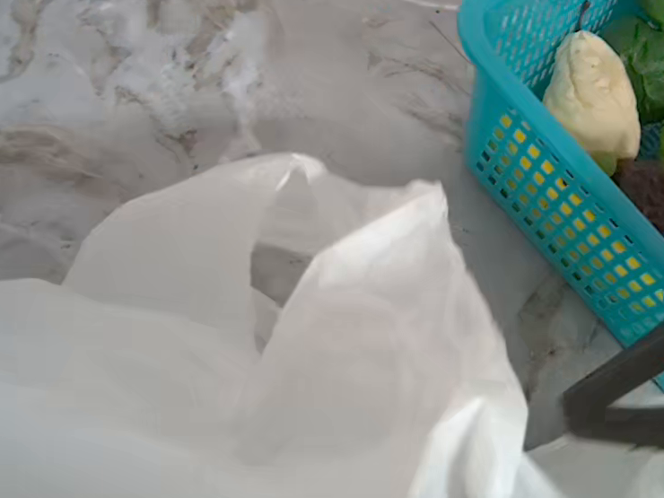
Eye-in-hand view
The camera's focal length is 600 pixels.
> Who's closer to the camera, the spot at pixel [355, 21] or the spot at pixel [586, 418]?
The spot at pixel [586, 418] is nearer the lens.
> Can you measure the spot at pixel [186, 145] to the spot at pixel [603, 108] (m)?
Best guess: 0.238m.
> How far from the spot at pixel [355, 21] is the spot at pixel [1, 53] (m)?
approx 0.189m
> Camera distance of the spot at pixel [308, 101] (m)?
The camera is 0.375m from the spot at pixel [308, 101].
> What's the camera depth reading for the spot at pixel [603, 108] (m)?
It's about 0.341m away.
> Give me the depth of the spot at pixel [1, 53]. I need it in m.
I'd estimate 0.352m.
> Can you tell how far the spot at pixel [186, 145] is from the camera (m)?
About 0.349m from the camera.
